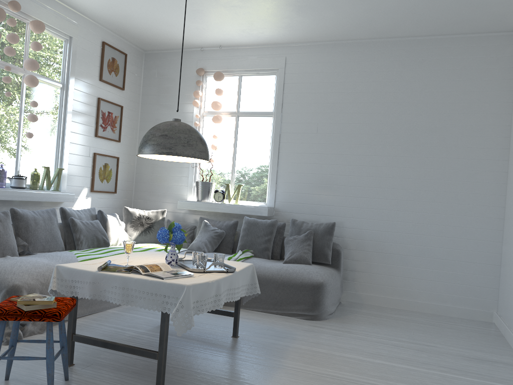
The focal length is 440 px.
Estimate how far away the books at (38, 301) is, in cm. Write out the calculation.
Endpoints: (17, 300), (54, 300)
True size ≈ 22.6 cm
Size in pixels = 54 - 17 = 37 px
Depth = focal length * true size / size in pixels = 440 * 22.6 / 37 = 268.8 cm
